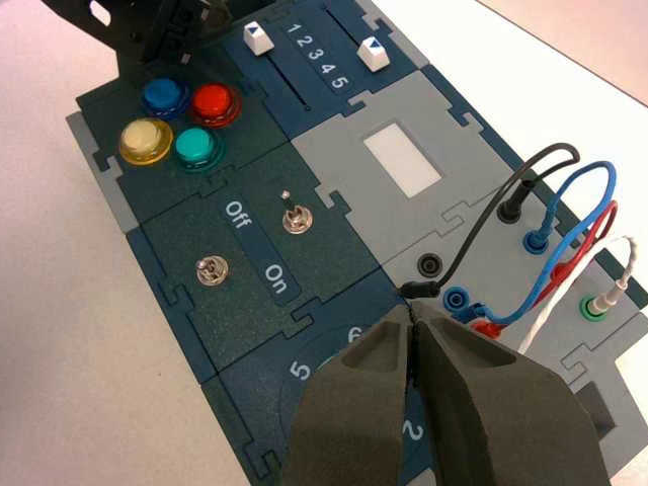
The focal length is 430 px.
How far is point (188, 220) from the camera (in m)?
0.244
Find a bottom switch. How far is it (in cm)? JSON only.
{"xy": [210, 268], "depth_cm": 23.2}
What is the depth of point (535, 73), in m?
0.387
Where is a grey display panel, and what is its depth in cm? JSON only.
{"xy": [401, 160], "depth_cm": 25.9}
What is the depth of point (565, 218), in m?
0.246
